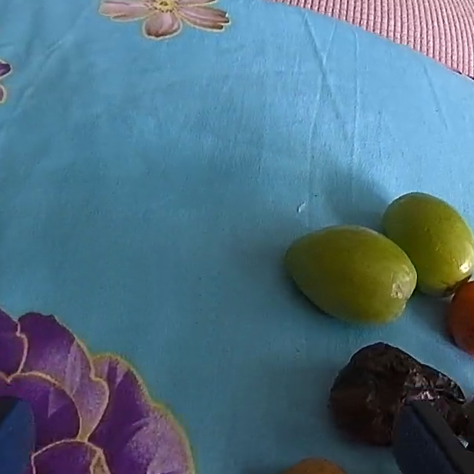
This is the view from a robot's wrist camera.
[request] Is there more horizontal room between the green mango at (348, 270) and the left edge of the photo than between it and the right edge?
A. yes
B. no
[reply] A. yes
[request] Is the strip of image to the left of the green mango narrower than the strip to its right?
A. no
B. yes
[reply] A. no
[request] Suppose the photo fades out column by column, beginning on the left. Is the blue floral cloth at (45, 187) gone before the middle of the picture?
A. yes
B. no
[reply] A. yes
